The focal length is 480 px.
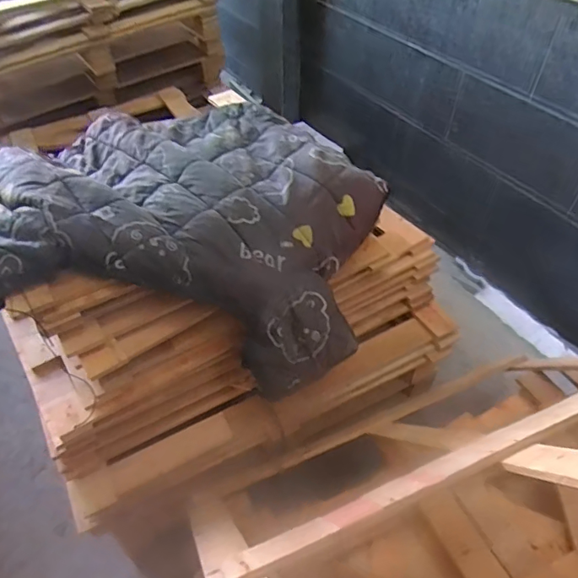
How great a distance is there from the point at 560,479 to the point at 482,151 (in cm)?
174.6

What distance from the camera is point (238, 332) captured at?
1.102 metres

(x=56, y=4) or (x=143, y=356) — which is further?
(x=56, y=4)

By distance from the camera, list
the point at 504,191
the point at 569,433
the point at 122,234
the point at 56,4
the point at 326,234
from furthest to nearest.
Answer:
the point at 504,191 → the point at 56,4 → the point at 569,433 → the point at 326,234 → the point at 122,234

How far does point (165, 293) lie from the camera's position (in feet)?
3.274

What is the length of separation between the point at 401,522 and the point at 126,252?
86.3 centimetres

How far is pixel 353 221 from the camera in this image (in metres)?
1.113

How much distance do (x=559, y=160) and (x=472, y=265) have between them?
656mm

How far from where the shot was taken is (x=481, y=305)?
1.991m

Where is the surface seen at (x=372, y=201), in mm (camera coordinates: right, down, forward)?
(189, -198, 1135)

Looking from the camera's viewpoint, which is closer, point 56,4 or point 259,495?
point 259,495

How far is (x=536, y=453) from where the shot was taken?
2.488 feet

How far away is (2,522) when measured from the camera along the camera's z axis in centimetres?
140.0

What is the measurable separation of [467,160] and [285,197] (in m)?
1.469

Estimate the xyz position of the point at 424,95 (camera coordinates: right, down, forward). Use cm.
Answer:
(60.1, -86.1, 227.9)

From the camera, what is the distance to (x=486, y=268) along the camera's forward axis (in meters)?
2.343

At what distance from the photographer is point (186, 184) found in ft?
3.416

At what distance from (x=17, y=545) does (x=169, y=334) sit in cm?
95.7

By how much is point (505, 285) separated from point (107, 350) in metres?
1.908

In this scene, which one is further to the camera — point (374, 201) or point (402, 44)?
point (402, 44)

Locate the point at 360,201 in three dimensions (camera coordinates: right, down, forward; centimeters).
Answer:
(15.9, -19.5, 111.7)

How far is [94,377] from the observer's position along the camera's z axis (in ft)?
3.042

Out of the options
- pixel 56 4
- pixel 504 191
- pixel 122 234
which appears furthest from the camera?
pixel 504 191
